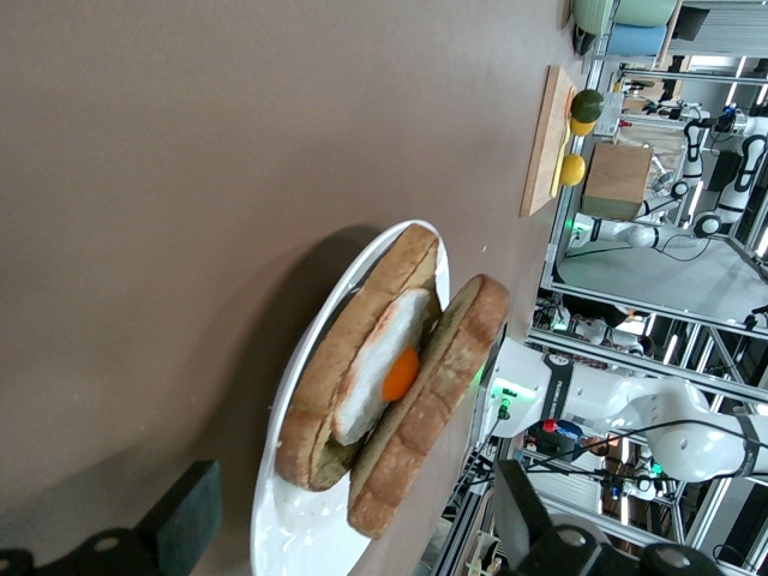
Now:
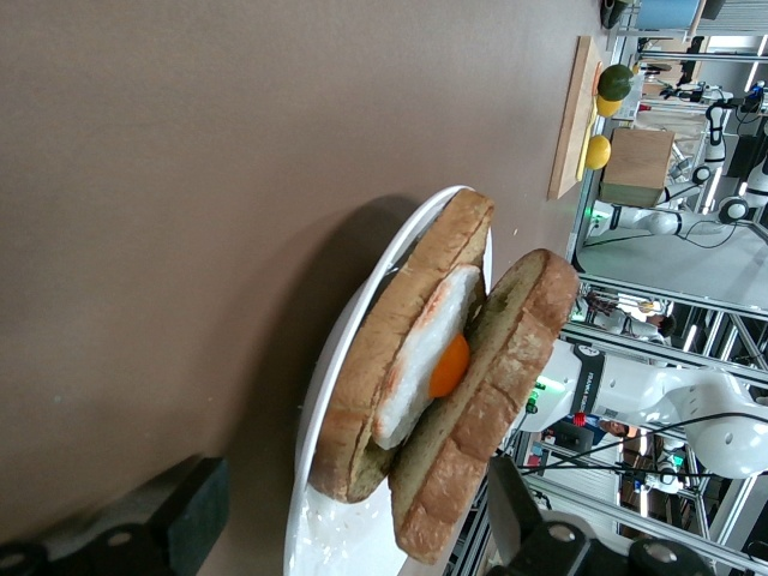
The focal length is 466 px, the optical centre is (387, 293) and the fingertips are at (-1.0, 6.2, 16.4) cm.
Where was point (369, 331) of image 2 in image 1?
[328, 344]
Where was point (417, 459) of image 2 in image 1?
[371, 453]
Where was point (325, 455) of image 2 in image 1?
[289, 448]
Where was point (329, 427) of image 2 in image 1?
[293, 424]
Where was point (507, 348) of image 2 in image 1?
[443, 360]
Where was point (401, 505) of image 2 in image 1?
[354, 492]
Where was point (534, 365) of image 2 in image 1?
[466, 374]
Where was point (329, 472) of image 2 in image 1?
[292, 462]
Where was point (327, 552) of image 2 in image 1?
[291, 538]
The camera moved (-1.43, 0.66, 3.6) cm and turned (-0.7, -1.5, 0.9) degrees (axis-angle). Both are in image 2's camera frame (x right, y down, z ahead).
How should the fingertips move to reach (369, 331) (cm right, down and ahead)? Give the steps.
Match in image 1: (328, 344)
Lens distortion: small
Without the rotation = (328, 344) rotated by (0.7, 1.5, -0.9) degrees = (341, 339)
Shift in x = 341 − 369 = -28 px
Pixels from centre = 341 − 387 = -46 px
Depth = (focal length × move right − pixels from centre × move ahead) / shift = (466 × (-1.43) − (-46) × 3.6) / (-28) = (-666.38 − (-165.6)) / (-28) = -500.78 / (-28) = 17.9 cm
Right of the camera = (x − centre x) × depth / focal length = (369 − 387) × 17.9 / 466 = -0.7 cm
Down from the camera = (y − centre y) × depth / focal length = (331 − 293) × 17.9 / 466 = 1.5 cm
Offset = (right, down, depth) − fingertips = (-0.7, 1.5, 17.9) − (-1.0, 6.2, 16.4) = (0.3, -4.7, 1.5) cm
Between the fingers? no
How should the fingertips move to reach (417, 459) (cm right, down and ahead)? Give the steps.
Match in image 1: (371, 453)
Lens distortion: small
Without the rotation = (371, 453) rotated by (0.7, 1.5, -0.9) degrees = (386, 447)
Shift in x = 386 − 417 = -31 px
Pixels from centre = 386 − 387 = -1 px
Depth = (focal length × move right − pixels from centre × move ahead) / shift = (466 × (-1.43) − (-1) × 3.6) / (-31) = (-666.38 − (-3.6)) / (-31) = -662.78 / (-31) = 21.4 cm
Right of the camera = (x − centre x) × depth / focal length = (417 − 387) × 21.4 / 466 = 1.4 cm
Down from the camera = (y − centre y) × depth / focal length = (459 − 293) × 21.4 / 466 = 7.6 cm
Offset = (right, down, depth) − fingertips = (1.4, 7.6, 21.4) − (-1.0, 6.2, 16.4) = (2.4, 1.4, 5.0) cm
Between the fingers? no
